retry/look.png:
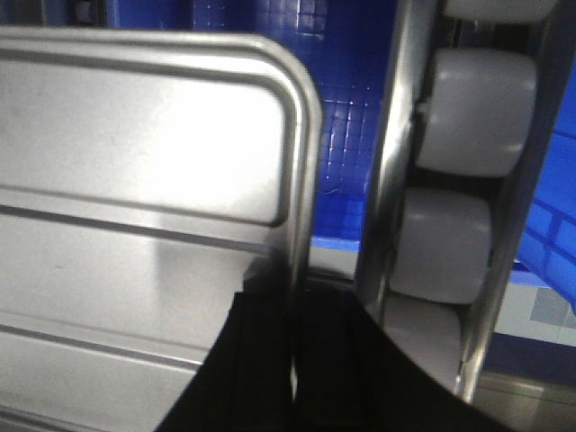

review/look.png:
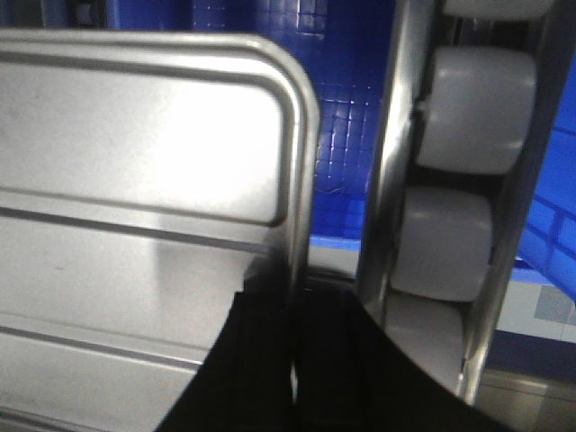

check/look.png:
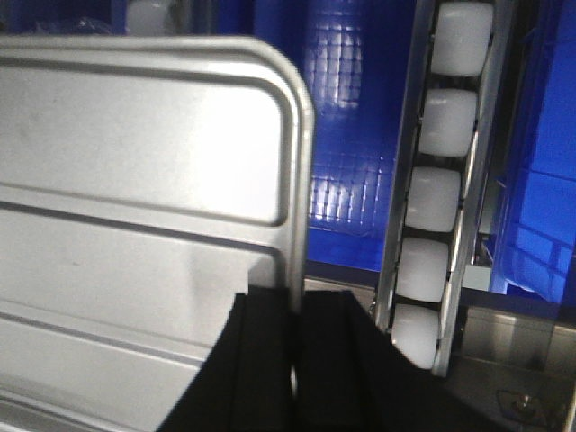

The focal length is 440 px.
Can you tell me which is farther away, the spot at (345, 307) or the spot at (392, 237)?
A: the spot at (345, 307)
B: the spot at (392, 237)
B
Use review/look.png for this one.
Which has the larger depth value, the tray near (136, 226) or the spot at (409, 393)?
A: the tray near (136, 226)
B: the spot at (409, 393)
A
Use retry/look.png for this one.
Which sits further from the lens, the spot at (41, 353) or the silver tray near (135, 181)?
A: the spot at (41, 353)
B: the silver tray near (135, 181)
A
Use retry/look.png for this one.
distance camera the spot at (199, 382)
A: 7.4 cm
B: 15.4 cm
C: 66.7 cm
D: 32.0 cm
A
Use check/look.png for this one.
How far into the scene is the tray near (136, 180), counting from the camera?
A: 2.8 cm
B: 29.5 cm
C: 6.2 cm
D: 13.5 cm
D
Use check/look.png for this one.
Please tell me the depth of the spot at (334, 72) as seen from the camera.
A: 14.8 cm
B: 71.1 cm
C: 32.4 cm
B
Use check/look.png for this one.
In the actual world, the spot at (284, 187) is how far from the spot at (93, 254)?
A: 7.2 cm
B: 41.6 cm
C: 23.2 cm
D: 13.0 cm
A
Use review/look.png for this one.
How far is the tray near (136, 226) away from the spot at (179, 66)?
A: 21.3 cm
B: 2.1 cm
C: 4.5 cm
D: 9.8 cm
C
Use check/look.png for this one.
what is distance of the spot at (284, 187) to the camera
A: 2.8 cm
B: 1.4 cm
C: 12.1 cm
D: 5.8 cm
C
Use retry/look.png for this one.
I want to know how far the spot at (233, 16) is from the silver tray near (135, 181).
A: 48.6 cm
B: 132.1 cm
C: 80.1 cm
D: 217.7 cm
A
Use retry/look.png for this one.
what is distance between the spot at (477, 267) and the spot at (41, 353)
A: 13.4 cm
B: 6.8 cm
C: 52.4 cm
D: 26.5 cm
A
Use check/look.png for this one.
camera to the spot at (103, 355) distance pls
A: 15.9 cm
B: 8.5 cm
A
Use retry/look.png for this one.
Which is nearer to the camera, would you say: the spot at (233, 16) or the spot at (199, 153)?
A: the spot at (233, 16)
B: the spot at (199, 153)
B
